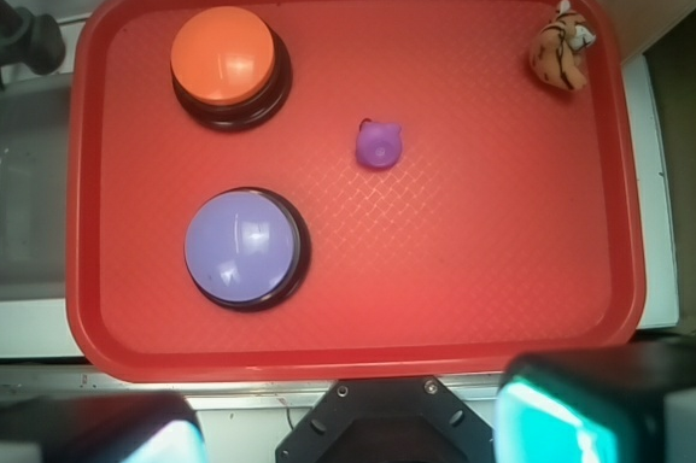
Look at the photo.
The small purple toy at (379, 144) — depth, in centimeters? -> 26.5 cm
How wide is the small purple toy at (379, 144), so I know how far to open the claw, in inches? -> 1.2 in
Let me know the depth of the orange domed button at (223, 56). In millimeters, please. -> 256 mm
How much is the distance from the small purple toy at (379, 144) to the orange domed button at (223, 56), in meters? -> 0.118 m
